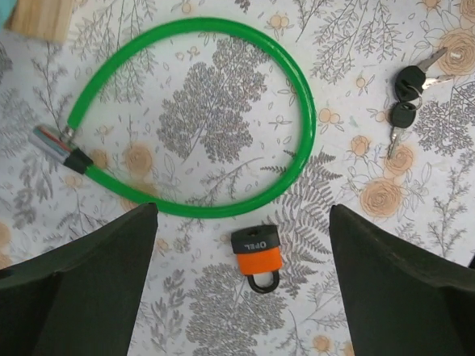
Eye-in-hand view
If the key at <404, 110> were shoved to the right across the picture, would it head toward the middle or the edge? the edge
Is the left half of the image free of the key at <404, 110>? yes
